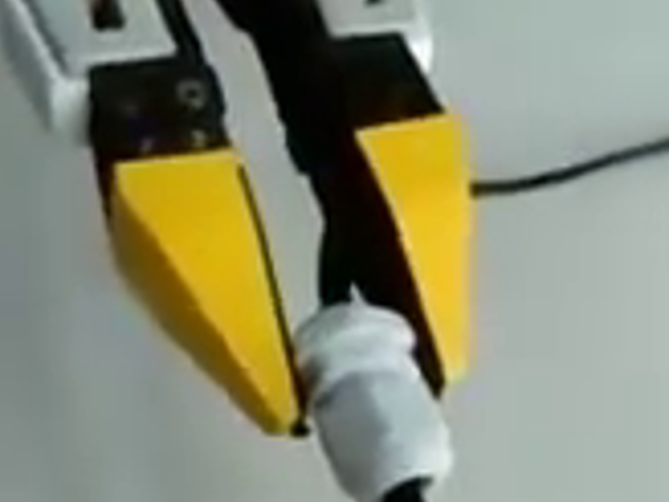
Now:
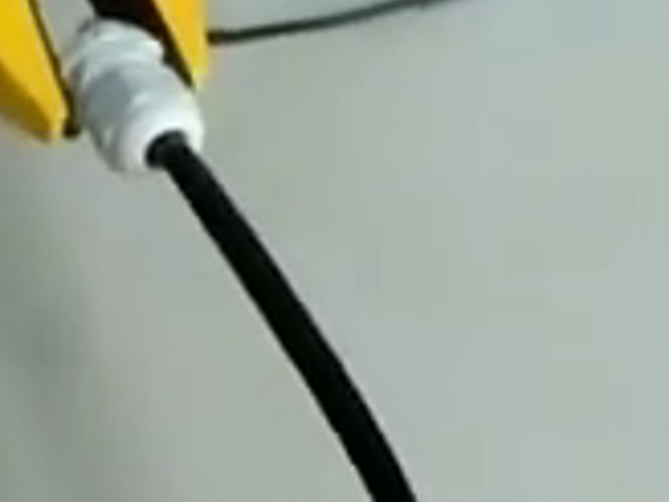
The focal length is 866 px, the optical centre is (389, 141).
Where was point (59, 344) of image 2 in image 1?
[230, 489]
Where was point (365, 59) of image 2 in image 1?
[573, 209]
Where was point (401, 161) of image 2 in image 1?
[605, 334]
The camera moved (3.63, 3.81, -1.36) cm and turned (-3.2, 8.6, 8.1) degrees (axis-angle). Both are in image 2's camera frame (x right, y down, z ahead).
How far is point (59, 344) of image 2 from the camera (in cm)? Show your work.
Same point in image 1: (230, 489)
Lens distortion: too large to triangulate
Estimated depth ≈ 27.1 cm
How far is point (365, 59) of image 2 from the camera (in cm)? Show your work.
Same point in image 1: (573, 209)
Lens distortion: small
With the camera's turn undone = (573, 209) rotated by (3.2, -8.6, -8.1) degrees = (445, 143)
Parallax in y = 143 - 59 = 84 px
Pixels from centre = 143 - 141 = 2 px
Depth = (focal length * move down - pixels from centre * move ahead) / parallax = (866 * 3.81 - 2 * (-1.36)) / 84 = (3299.46 - (-2.72)) / 84 = 3302.18 / 84 = 39.3 cm
